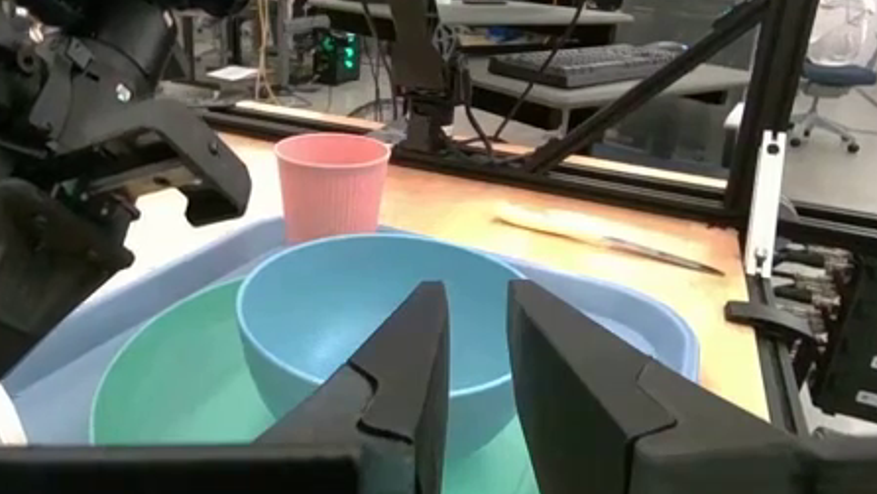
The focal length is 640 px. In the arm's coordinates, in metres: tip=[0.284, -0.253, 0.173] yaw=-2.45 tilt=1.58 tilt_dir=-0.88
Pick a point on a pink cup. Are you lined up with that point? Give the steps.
Pink cup: pixel (331, 180)
Spot straight below the gripper: below the image
Offset right in the image ≈ -0.052 m
Offset up in the image ≈ 0.307 m
Image right, in the arm's axes = (cos(yaw), sin(yaw)) = (cos(-2.45), sin(-2.45)) = (-0.770, -0.638)
Image up, in the arm's axes = (-sin(yaw), cos(yaw)) = (0.638, -0.770)
Move = offset right × image right + offset up × image up = -0.052 × (-0.770, -0.638) + 0.307 × (0.638, -0.770) = (0.236, -0.203) m
Goal = tip + move = (0.284, -0.253) + (0.236, -0.203) = (0.520, -0.456) m
Length of the move = √(0.236² + (-0.203)²) = 0.311 m
Lined up (within 0.02 m)? 0.311 ≥ 0.02, so no
